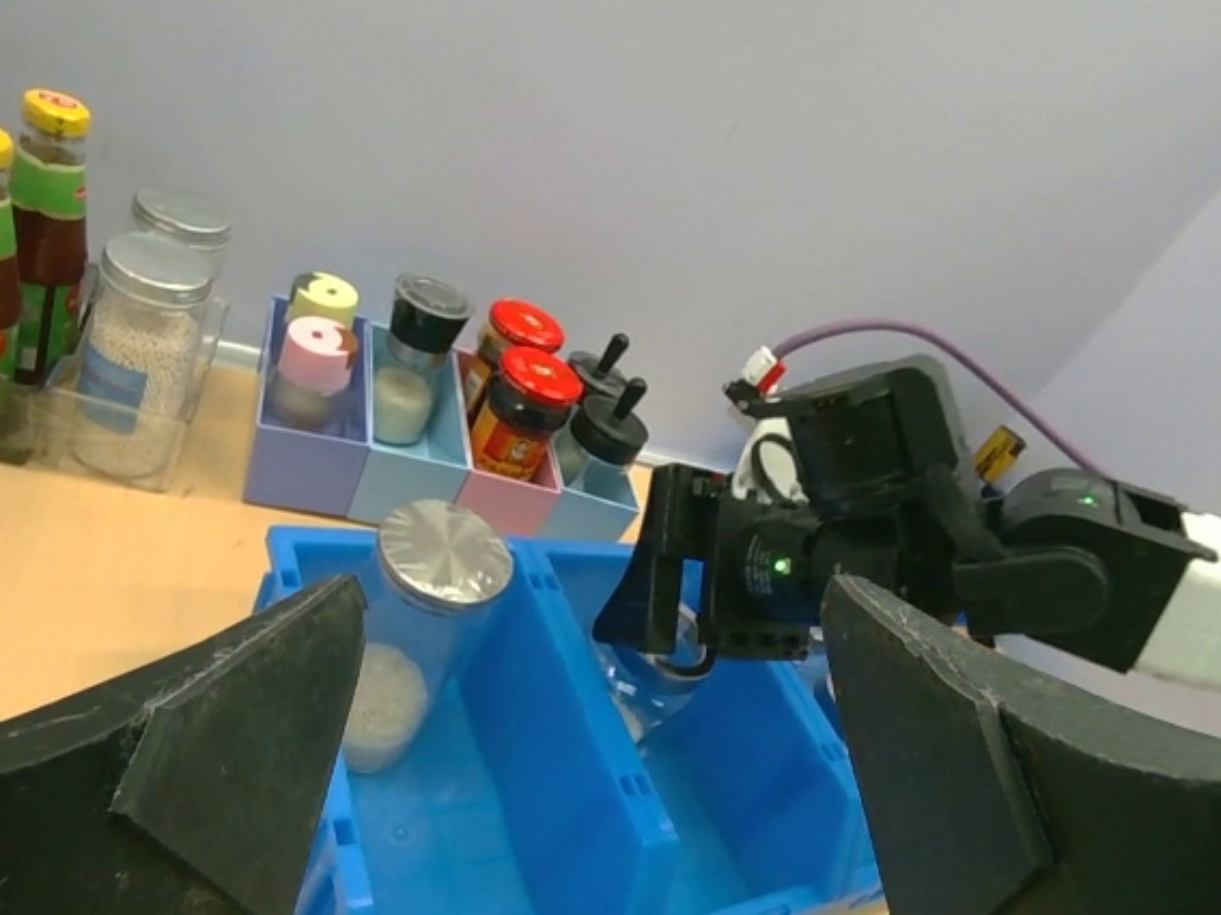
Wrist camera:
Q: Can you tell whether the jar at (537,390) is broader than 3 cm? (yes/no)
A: Yes
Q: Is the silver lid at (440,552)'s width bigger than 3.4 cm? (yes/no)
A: Yes
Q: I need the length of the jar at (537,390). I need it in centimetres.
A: 9.8 cm
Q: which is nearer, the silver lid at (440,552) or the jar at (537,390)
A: The silver lid
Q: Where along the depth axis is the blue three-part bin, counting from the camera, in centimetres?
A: 45.8 cm
